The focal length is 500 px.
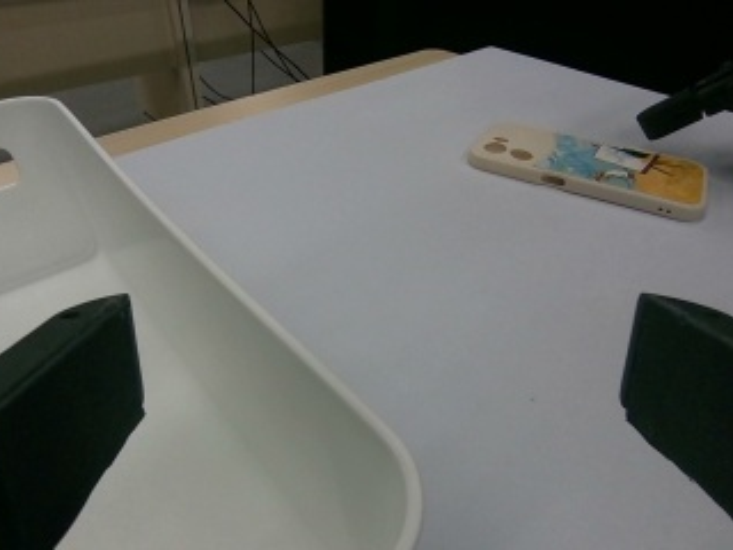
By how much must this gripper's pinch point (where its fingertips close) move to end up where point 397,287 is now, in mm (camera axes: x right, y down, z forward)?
(13, 1, 174)

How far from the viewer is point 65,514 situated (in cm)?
6.7

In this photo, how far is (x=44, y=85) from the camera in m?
1.369

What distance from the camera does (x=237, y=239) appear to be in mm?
313

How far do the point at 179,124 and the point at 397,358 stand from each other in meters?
0.374

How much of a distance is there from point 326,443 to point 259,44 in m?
1.839

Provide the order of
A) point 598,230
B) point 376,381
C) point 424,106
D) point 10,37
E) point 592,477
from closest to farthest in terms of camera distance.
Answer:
point 592,477 < point 376,381 < point 598,230 < point 424,106 < point 10,37

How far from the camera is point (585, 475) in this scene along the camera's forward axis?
0.203 metres

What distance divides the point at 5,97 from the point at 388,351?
5.163ft

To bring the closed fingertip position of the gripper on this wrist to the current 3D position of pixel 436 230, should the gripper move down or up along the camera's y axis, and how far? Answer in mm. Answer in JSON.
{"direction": "up", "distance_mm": 36}

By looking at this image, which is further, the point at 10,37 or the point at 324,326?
the point at 10,37

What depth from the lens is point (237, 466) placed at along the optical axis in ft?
0.633

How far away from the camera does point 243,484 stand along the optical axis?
188mm

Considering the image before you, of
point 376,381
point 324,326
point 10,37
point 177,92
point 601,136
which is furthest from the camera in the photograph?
point 177,92

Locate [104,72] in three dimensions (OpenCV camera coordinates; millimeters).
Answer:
(-799, -618, 1455)

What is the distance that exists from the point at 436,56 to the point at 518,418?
24.03 inches

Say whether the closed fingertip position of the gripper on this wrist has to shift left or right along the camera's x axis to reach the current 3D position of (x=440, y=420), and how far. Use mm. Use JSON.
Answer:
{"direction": "right", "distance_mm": 28}

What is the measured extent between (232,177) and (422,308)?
19.2cm

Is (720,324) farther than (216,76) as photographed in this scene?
No

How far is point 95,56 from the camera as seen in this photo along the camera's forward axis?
1.417 metres

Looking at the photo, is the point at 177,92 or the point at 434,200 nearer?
the point at 434,200

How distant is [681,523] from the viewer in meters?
0.191

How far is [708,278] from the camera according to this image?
0.308 meters

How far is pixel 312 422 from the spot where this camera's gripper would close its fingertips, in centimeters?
4.5

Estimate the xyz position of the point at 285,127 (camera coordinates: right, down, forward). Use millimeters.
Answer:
(-75, -136, 453)

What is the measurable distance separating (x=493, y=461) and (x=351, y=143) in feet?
0.988

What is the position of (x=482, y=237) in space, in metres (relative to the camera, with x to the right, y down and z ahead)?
(0.075, -0.025, 0.330)
